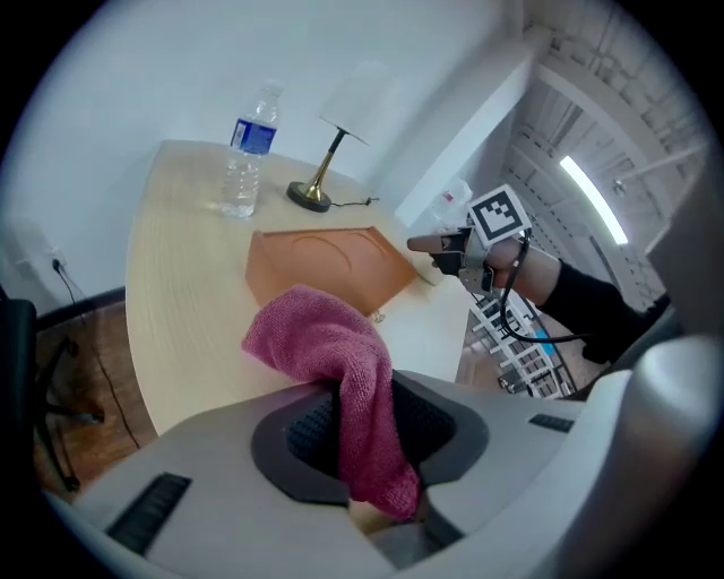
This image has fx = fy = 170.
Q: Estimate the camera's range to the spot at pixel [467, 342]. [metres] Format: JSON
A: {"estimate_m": 2.238}
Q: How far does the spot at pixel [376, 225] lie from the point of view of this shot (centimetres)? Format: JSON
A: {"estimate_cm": 61.7}
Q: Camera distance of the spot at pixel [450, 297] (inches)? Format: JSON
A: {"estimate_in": 23.0}
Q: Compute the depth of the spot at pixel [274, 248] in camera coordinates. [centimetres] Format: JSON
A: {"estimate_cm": 16.8}
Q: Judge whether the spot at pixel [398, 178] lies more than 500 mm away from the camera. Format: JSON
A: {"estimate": true}
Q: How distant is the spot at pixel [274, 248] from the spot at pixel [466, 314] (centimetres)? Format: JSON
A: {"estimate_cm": 64.7}
